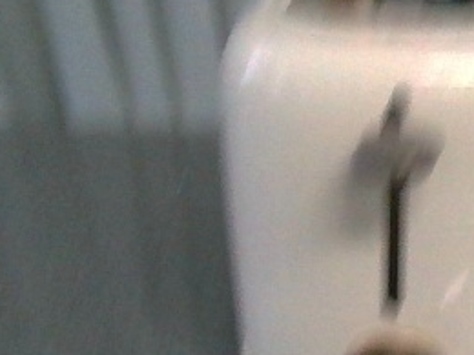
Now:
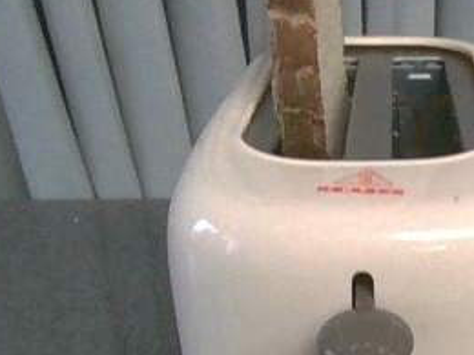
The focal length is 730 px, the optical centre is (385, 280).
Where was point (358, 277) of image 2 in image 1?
[391, 110]
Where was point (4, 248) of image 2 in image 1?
[44, 158]
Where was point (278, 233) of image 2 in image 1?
[322, 64]
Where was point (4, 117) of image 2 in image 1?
[45, 37]
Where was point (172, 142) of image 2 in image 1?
[205, 65]
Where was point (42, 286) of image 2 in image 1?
[82, 190]
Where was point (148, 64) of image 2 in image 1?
out of view
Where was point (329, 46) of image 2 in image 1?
out of view
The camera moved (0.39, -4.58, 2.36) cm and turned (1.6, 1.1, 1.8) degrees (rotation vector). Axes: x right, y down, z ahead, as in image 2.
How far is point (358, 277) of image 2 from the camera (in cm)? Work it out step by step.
Match in image 1: (391, 110)
Lens distortion: small
Corrected for the turn = (391, 110) rotated by (-1.6, -1.1, -1.8) degrees = (372, 131)
Shift in y = 131 − 277 = -146 px
Pixels from centre = 131 − 280 = -149 px
Depth = (focal length × move down − pixels from centre × move ahead) / shift = (730 × (-4.58) − (-149) × 2.36) / (-146) = (-3343.4 − (-351.64)) / (-146) = -2991.76 / (-146) = 20.5 cm
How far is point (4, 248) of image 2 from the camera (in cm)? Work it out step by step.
Match in image 1: (44, 158)
Lens distortion: small
Corrected for the turn = (44, 158) rotated by (-1.6, -1.1, -1.8) degrees = (25, 189)
Shift in y = 189 − 248 = -59 px
Pixels from centre = 189 − 280 = -91 px
Depth = (focal length × move down − pixels from centre × move ahead) / shift = (730 × (-4.58) − (-91) × 2.36) / (-59) = (-3343.4 − (-214.76)) / (-59) = -3128.64 / (-59) = 53.0 cm
